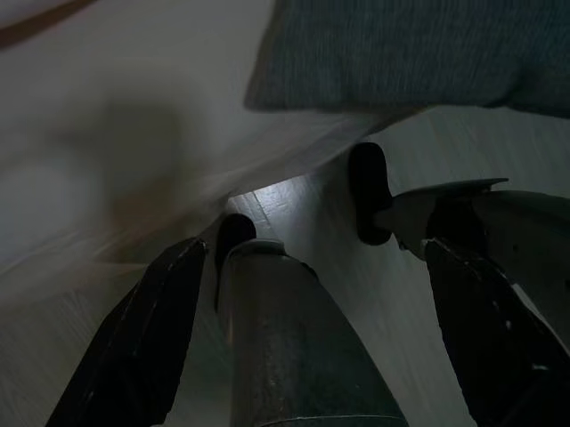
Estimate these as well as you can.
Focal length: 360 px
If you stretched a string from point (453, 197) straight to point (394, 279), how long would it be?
roughly 37.5 cm
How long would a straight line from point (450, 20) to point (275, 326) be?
roughly 16.3 cm
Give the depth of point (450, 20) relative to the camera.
roughly 15.6 cm
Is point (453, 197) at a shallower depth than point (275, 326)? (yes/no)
no
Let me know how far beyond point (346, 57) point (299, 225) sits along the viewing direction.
roughly 48.6 cm
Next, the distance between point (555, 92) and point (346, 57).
roughly 9.9 cm
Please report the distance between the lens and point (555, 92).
roughly 16.7 cm
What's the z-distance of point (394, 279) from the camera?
roughly 68.4 cm
